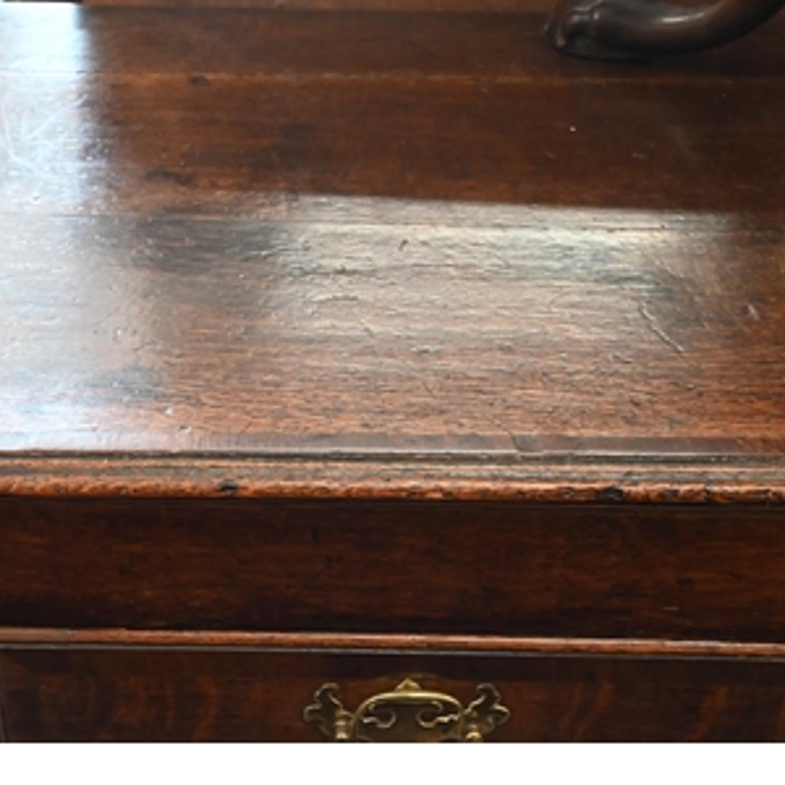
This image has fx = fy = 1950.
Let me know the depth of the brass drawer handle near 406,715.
105.5 centimetres
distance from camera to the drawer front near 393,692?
104.0 centimetres
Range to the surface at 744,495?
94.1 centimetres
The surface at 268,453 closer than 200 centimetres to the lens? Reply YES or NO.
YES
